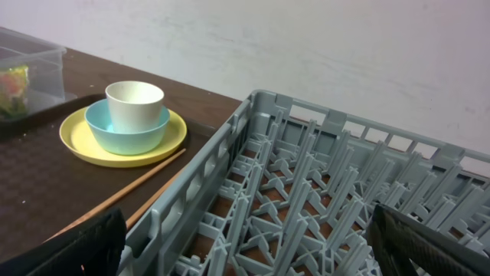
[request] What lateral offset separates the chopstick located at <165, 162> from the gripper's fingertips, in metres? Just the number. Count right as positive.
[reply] -0.12
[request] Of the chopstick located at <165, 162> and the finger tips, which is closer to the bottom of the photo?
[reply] the finger tips
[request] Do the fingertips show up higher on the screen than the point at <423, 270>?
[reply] yes
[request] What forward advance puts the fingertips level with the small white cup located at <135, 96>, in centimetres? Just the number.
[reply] 29
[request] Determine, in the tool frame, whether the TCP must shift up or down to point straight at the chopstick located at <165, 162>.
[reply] down
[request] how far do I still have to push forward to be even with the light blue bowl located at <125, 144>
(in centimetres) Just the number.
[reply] 24
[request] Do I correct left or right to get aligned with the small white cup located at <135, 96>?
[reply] left
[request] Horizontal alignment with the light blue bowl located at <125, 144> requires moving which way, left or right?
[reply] left
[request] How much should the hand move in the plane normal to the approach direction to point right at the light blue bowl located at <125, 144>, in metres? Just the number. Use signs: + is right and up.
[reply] -0.17, -0.08
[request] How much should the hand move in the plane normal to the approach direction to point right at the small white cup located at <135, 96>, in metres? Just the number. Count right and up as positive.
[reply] -0.16, -0.03
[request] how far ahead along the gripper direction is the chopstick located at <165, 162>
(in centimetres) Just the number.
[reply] 25
